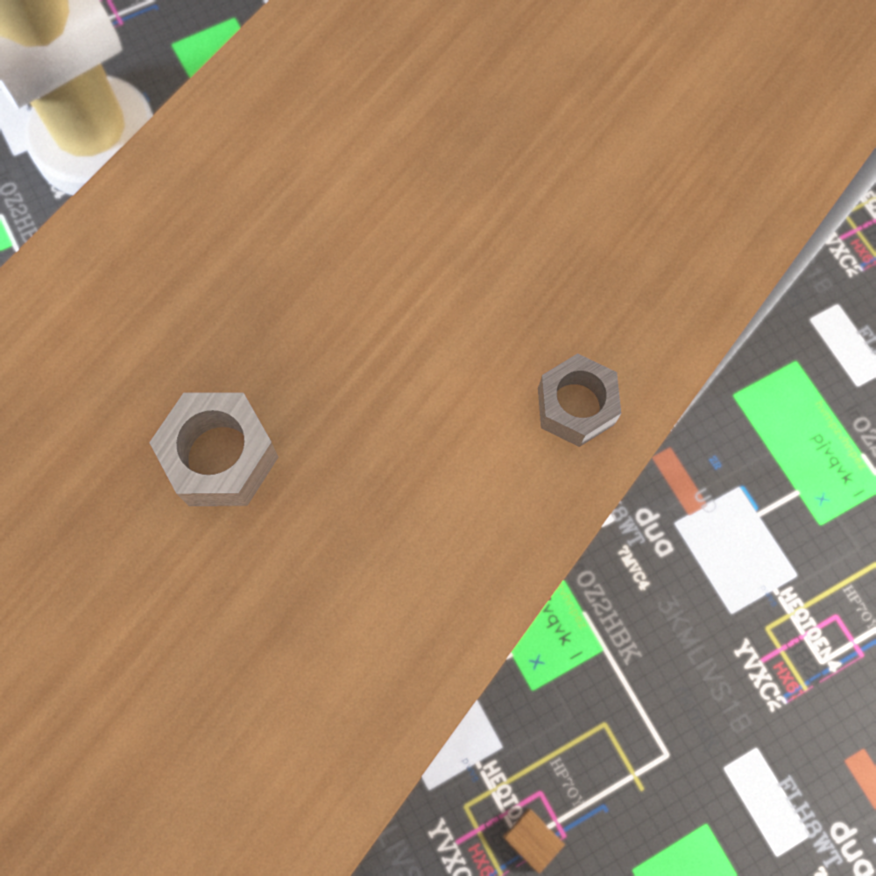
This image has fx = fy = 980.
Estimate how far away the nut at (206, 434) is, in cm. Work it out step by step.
Actual size ≈ 3.2 cm
Edge pixels: (184, 393), (244, 506)
Size in pixels = √((244 - 184)² + (506 - 393)²) = 128 px
Distance from the camera = focal length · actual size / size in pixels = 980 · 3.2 / 128 = 24.5 cm
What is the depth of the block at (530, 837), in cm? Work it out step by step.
Actual size ≈ 4.0 cm
Edge pixels: (516, 823), (552, 859)
Size in pixels = √((552 - 516)² + (859 - 823)²) = 51 px
Distance from the camera = focal length · actual size / size in pixels = 980 · 4.0 / 51 = 76.9 cm
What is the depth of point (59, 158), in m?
0.950
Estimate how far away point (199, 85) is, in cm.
28.5
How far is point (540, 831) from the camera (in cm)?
79.6
